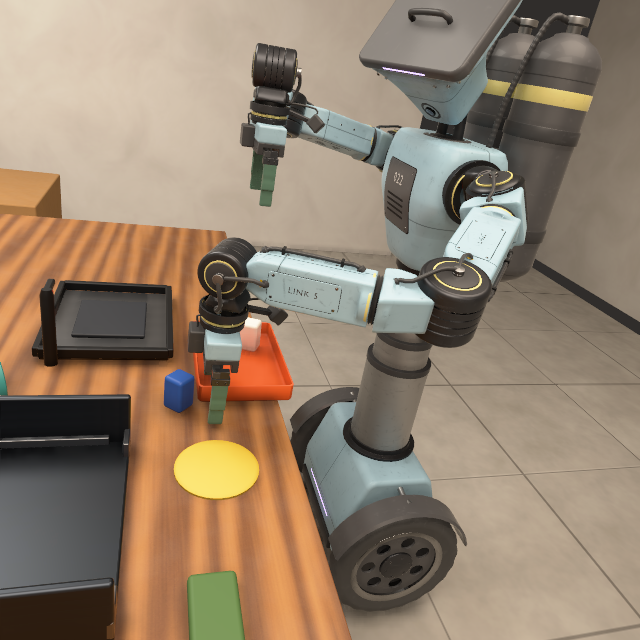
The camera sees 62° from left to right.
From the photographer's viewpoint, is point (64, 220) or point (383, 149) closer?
point (383, 149)

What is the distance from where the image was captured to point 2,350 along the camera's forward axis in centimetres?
86.3

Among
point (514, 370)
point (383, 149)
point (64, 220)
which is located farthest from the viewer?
point (514, 370)

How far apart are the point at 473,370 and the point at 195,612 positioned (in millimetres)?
2366

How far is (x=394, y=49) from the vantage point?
100.0cm

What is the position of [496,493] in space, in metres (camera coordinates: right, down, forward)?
(0.625, 0.614, 1.893)

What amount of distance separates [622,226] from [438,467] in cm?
290.1

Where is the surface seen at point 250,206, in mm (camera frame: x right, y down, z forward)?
(-484, -791, 3725)

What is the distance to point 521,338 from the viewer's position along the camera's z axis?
3.153 meters

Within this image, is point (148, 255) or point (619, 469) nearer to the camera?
point (148, 255)

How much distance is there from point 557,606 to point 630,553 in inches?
16.24

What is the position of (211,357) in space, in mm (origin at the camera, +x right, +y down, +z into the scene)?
(-147, 51, 726)

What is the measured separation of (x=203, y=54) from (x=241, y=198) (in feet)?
2.973

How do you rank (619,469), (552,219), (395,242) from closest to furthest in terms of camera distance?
(395,242), (619,469), (552,219)

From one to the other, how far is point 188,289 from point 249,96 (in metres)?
2.596

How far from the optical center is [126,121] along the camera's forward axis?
3.289 metres

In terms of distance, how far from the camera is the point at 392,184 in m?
1.161

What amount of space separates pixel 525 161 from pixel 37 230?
116.8cm

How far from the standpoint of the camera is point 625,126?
3.910m

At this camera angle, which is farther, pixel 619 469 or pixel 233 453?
pixel 619 469

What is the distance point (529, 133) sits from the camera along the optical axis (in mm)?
1025

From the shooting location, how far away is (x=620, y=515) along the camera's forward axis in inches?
74.59

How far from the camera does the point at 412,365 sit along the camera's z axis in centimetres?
128.7
